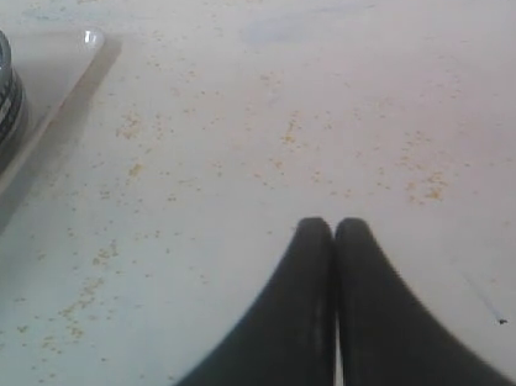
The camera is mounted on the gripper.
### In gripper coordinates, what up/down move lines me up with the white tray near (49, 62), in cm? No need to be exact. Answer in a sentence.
The up/down move of the end effector in its own frame that lines it up with the white tray near (49, 62) is 6 cm down.

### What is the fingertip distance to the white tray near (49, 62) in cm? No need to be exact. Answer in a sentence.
The distance from the fingertips to the white tray near (49, 62) is 41 cm.

